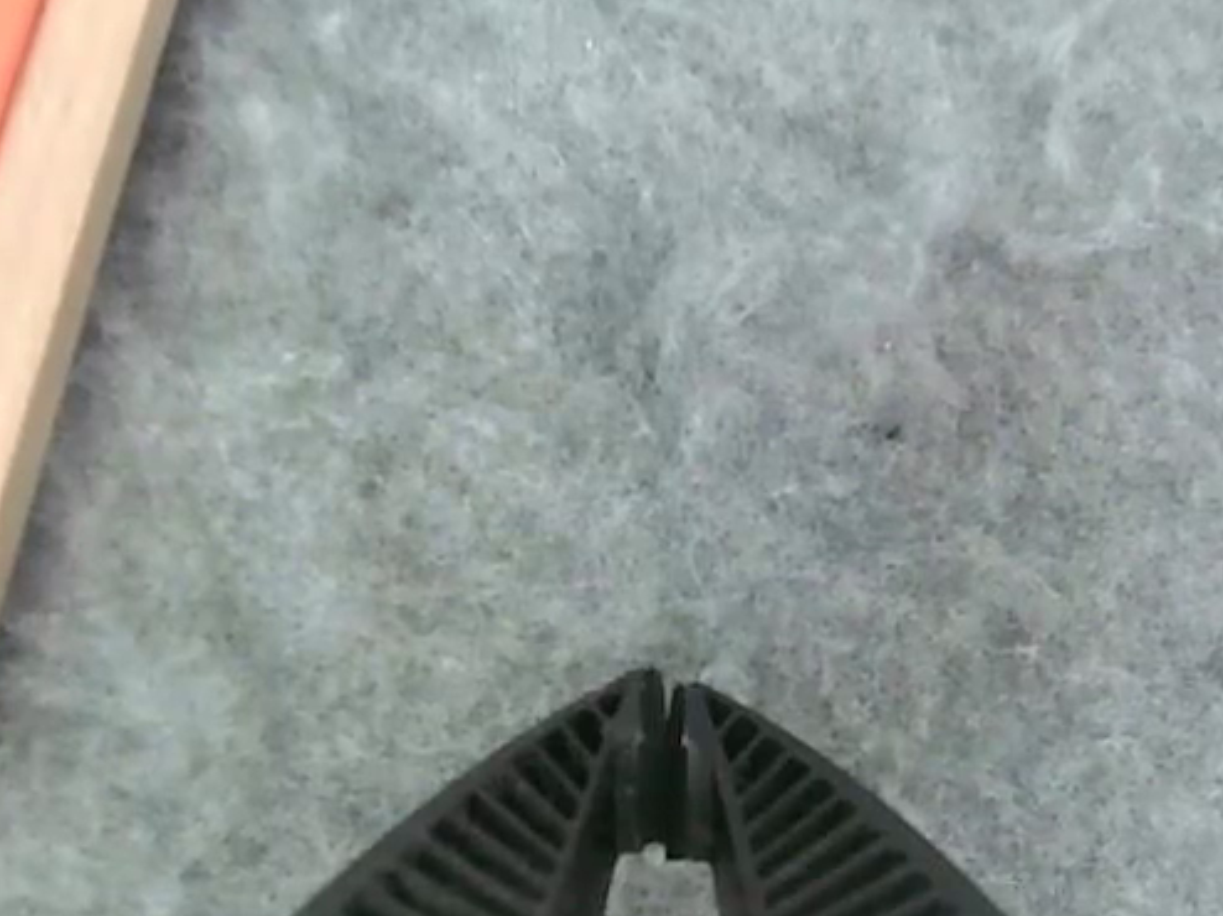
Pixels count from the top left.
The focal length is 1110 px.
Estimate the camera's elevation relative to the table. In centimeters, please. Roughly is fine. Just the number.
14

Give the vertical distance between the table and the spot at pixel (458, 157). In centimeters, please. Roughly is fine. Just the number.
0

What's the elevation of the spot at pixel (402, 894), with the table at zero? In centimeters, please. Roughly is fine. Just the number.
4

